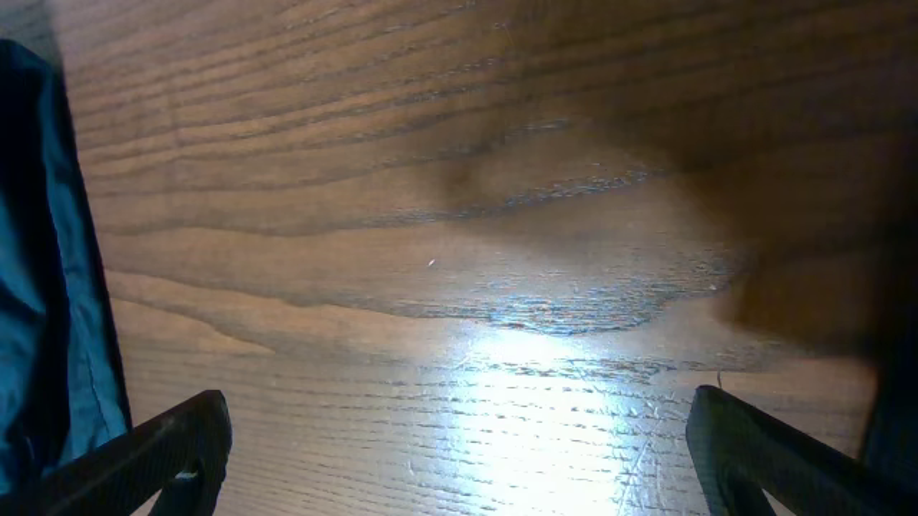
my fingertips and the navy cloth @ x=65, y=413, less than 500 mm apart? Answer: yes
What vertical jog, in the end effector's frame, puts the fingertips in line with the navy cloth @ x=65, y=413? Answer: down 112 mm
